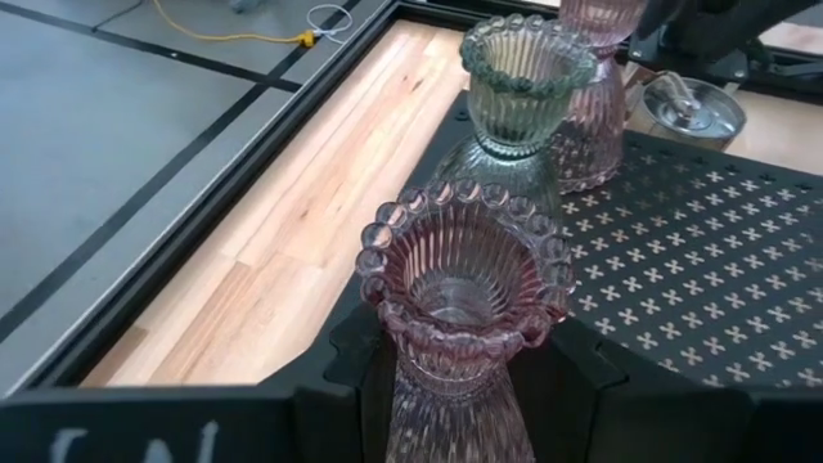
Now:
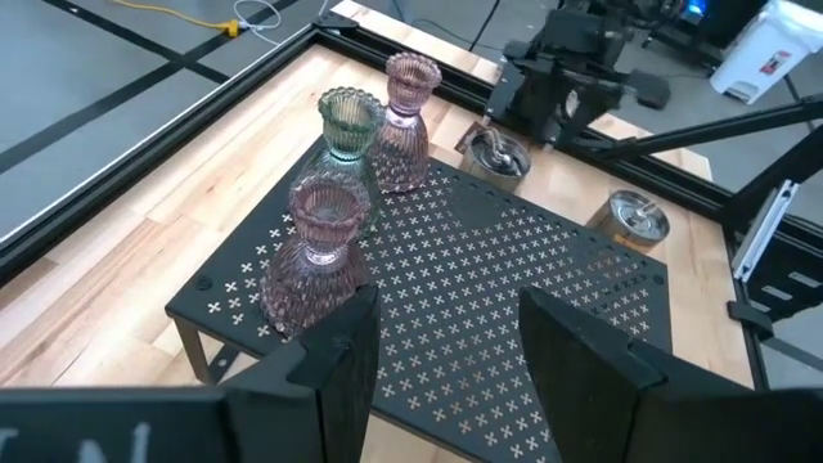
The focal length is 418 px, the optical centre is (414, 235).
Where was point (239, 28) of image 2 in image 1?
[314, 37]
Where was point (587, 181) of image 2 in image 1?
[797, 123]
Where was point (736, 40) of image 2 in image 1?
out of view
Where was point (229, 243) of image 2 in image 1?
[337, 319]
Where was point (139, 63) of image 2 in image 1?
[230, 91]
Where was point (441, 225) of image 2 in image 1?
[669, 237]
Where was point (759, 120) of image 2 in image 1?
out of view
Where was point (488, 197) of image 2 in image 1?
[730, 176]
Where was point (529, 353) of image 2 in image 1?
on the gripper
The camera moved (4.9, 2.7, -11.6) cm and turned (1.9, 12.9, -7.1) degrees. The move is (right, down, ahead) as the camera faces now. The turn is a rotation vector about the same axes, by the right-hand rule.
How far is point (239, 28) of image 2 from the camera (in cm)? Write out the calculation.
In image 1: (314, 37)
Lens distortion: small
With the camera's turn undone = (314, 37) rotated by (-1.9, -12.9, 7.1) degrees = (237, 22)
Disparity in y = 22 - 28 = -6 px, too small to triangulate
Depth by eye ≈ 221.0 cm
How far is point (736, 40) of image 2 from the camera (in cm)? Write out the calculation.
In image 1: out of view, so can't triangulate
Depth by eye ≈ 342.1 cm
